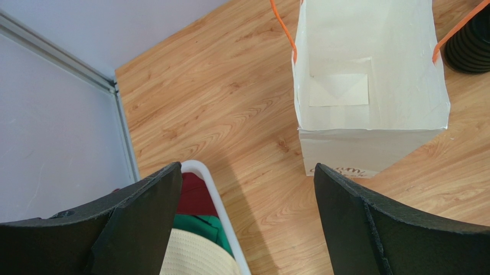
**The cream hat located at [196, 257] is where the bag located at [360, 132] has to end up. Which way does it move, left or right?
Options: right | left**
left

**With the bag located at [360, 132] as the fixed target, is the cream hat located at [196, 257] moved down or up in the image?
Options: up | down**
up

**So in this frame, is the gripper off to the right or the left of the white basket located at [193, 166]?
Options: right | left**
right

**is the cream hat located at [196, 257] down or up from the white basket located at [193, 166] in the frame
Options: up | down**
down

**If the bag located at [360, 132] stays put, does the white basket located at [193, 166] need a nudge closer to the camera or farther from the camera to meet it?
Options: farther | closer**
closer

**To be at the cream hat located at [196, 257], must the bag located at [360, 132] go farther from the camera or closer to it?
Options: farther | closer**
farther

